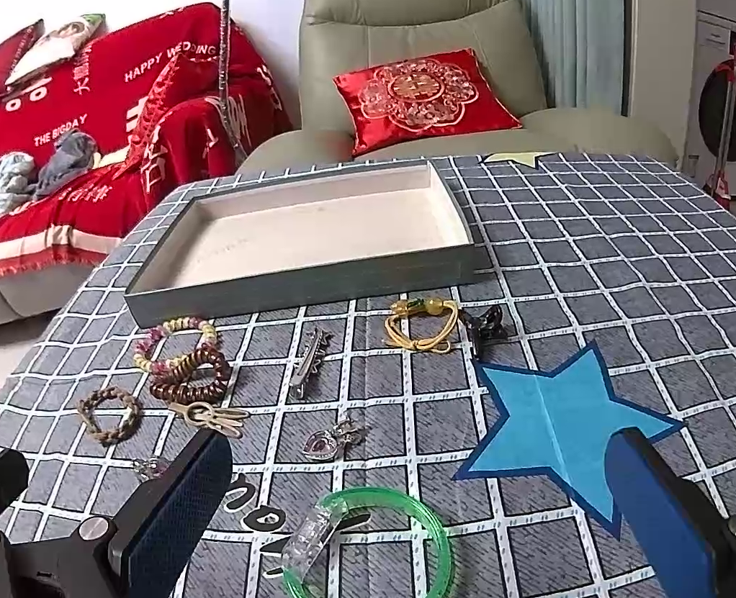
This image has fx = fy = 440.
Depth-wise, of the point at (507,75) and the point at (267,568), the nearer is the point at (267,568).
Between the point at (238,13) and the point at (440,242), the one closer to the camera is the point at (440,242).
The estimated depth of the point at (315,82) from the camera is 126.7 centimetres.
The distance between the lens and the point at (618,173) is 50.8 centimetres.
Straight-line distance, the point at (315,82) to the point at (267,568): 135.8 centimetres.
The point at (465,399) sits 24.9 centimetres from the camera.
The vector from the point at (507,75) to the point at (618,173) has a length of 89.7 centimetres.
